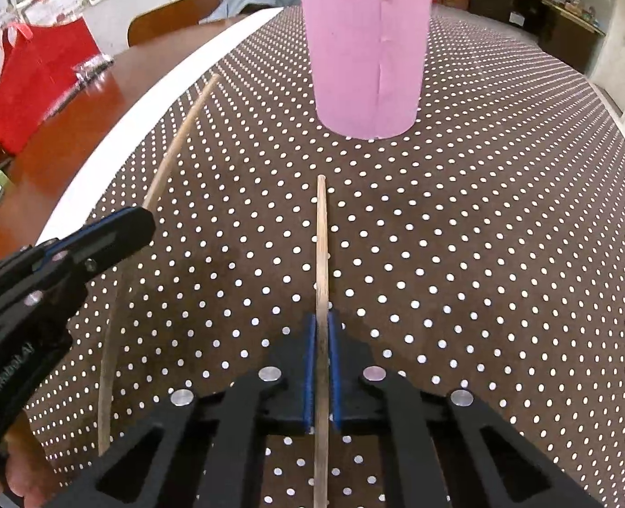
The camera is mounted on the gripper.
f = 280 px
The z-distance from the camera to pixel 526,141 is 0.185 metres.
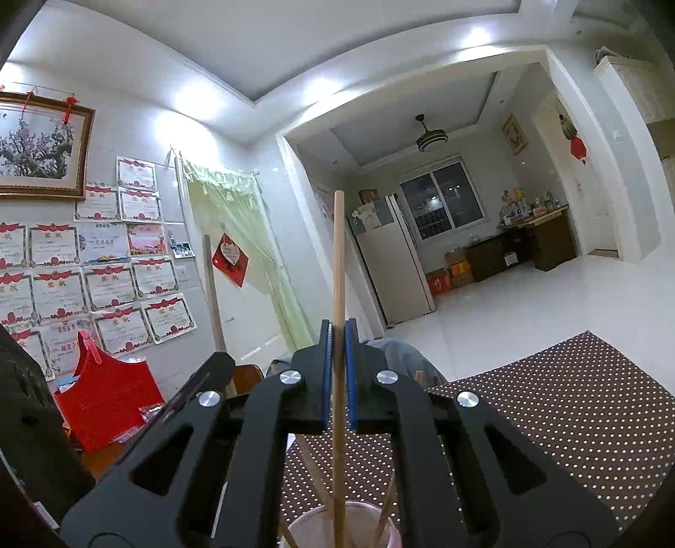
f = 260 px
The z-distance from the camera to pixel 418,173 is 4.342 metres.
